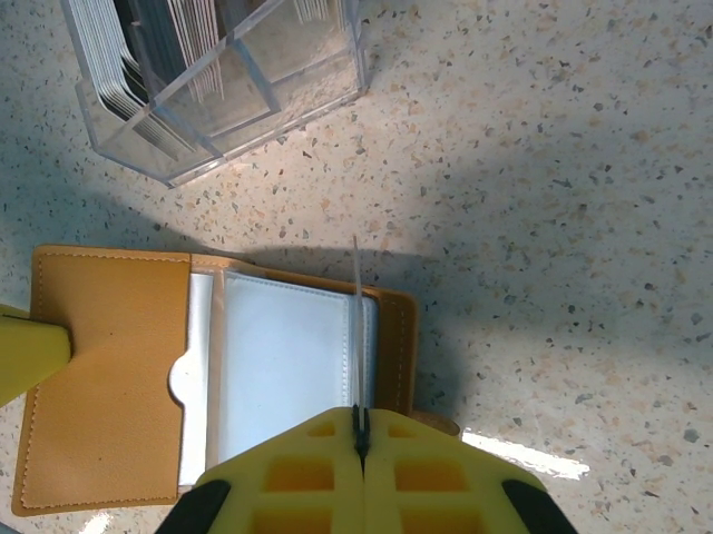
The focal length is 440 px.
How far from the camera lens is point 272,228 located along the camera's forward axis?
167mm

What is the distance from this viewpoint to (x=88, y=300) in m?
0.17

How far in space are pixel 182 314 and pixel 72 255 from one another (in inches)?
1.83

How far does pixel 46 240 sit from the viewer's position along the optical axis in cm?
21.5

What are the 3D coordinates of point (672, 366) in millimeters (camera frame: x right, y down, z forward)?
(90, 27, 123)

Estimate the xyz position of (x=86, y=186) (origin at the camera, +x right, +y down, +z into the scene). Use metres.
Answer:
(-0.127, -0.040, 0.201)

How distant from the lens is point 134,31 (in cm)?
11.6

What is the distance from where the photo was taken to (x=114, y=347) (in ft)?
0.56

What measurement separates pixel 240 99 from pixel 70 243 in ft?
0.45

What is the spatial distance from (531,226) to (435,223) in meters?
0.03

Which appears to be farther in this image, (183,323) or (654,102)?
(183,323)

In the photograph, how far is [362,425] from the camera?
0.08 metres

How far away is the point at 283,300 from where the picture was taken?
0.485 feet

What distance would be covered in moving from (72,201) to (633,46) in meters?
0.23

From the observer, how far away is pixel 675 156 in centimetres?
11.7

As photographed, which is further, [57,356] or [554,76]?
[57,356]

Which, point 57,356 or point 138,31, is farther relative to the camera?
point 57,356
